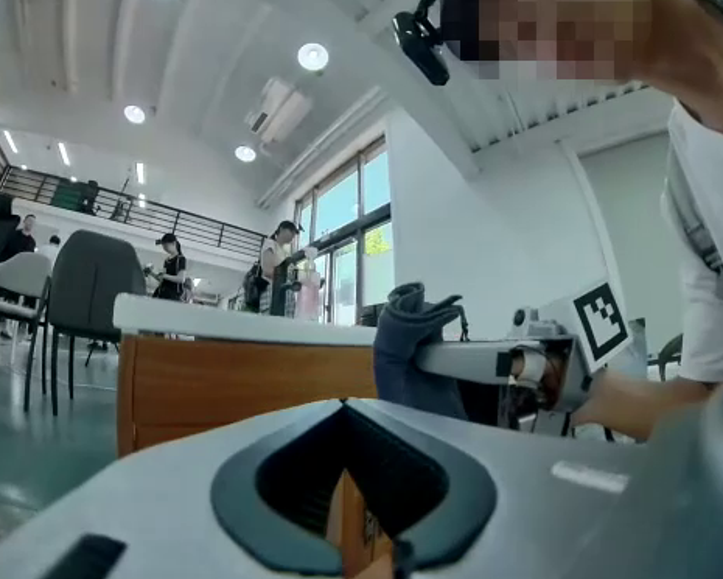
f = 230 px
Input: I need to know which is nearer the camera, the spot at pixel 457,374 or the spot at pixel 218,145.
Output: The spot at pixel 457,374
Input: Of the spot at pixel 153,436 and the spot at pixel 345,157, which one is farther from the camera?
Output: The spot at pixel 345,157
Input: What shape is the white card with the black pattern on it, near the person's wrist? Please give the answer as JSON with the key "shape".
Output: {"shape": "square"}
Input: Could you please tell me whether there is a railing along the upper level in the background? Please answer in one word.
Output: Yes
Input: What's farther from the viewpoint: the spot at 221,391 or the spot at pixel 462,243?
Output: The spot at pixel 462,243
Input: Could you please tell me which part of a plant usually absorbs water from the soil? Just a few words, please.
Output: The roots
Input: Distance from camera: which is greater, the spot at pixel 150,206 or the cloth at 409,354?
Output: The spot at pixel 150,206
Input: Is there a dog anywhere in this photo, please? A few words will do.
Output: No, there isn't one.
